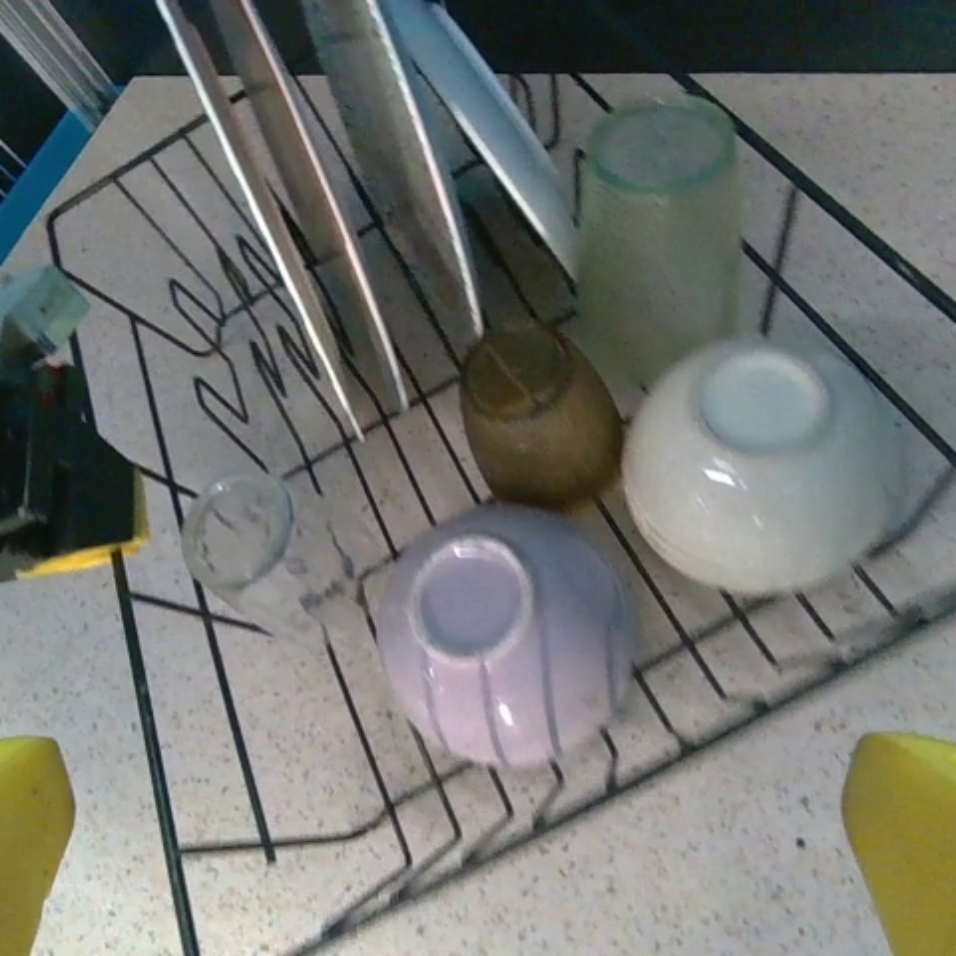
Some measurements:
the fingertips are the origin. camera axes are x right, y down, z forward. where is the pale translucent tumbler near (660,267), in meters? [0.089, -0.125, 0.230]
